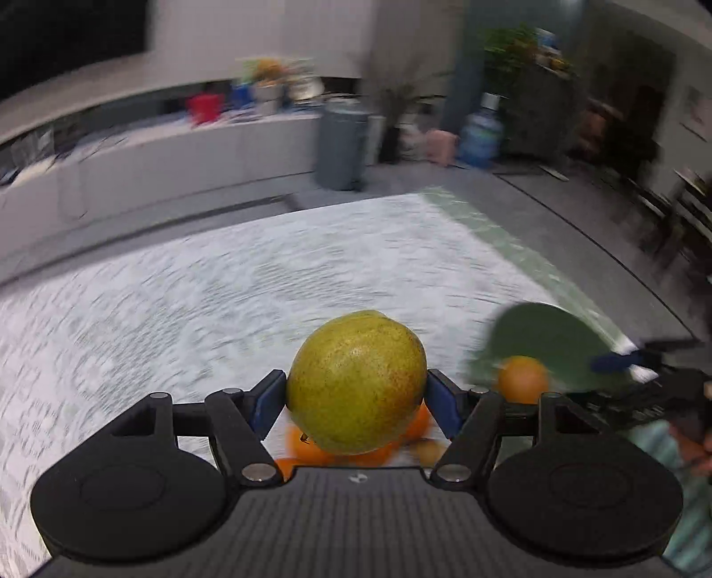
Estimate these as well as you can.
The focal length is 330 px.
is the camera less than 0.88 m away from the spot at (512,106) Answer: no
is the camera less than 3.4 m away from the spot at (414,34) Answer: yes
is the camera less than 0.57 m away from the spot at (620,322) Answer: no
